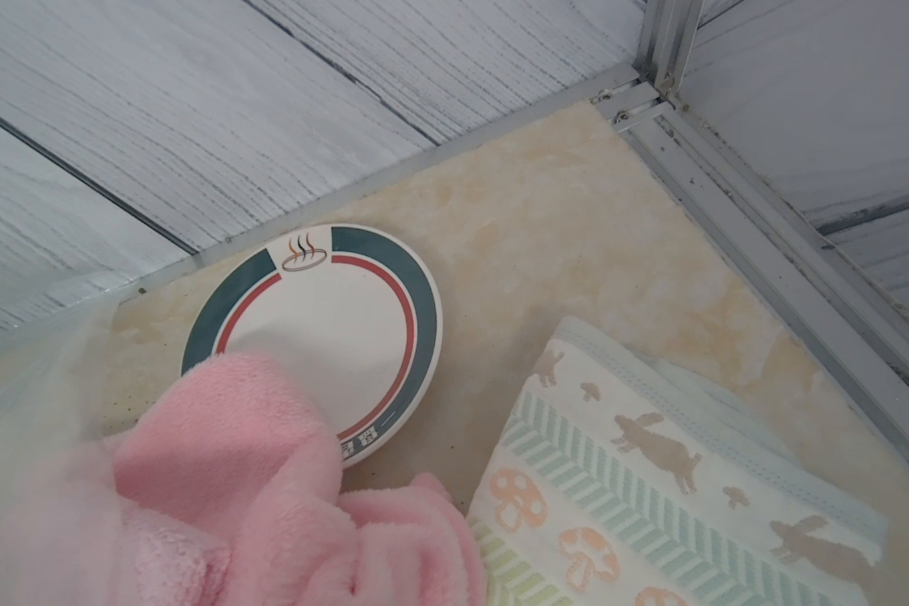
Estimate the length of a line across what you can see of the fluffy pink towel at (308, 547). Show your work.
Real size ≈ 14.5 cm
Edge pixels: (137, 547), (476, 547)
Apparent size = 476 − 137 = 339 px
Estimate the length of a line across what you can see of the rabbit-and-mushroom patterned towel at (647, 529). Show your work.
Real size ≈ 17.6 cm
Edge pixels: (473, 528), (883, 532)
Apparent size = √((883 − 473)² + (532 − 528)²) = 410 px
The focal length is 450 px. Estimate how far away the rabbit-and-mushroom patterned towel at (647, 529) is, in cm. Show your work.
Distance from the camera = focal length × real size / apparent size = 450 × 17.6 / 410 = 19.3 cm
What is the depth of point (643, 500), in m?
0.20
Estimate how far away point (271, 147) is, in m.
0.34
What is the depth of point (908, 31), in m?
0.24
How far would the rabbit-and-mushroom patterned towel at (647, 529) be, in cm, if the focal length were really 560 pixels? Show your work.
Distance from the camera = focal length × real size / apparent size = 560 × 17.6 / 410 = 24.0 cm
